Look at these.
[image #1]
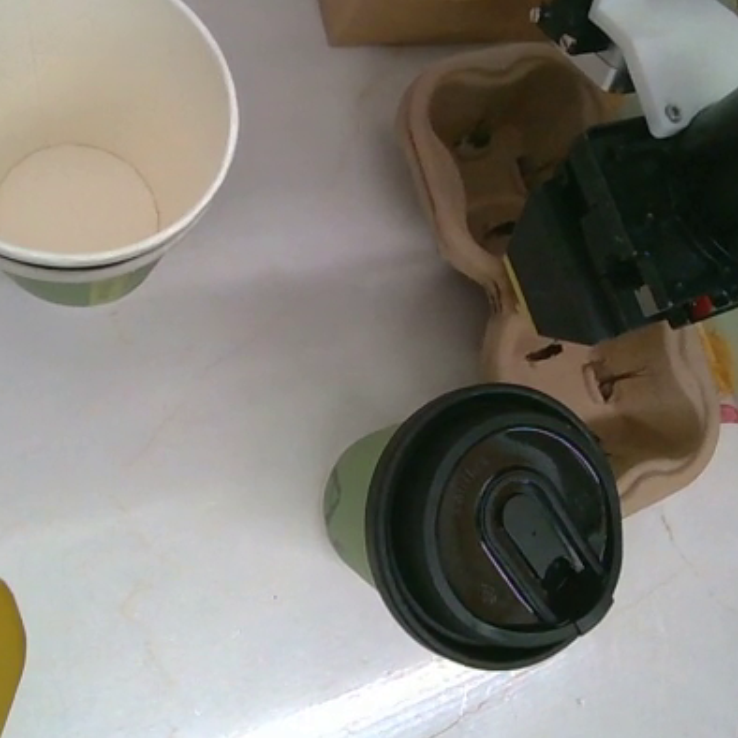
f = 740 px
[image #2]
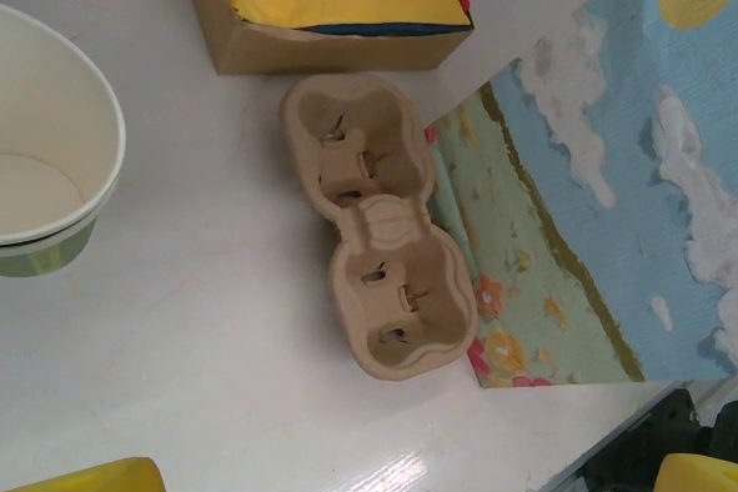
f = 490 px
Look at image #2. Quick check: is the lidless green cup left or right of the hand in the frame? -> Left.
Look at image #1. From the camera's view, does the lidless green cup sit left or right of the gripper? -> Left.
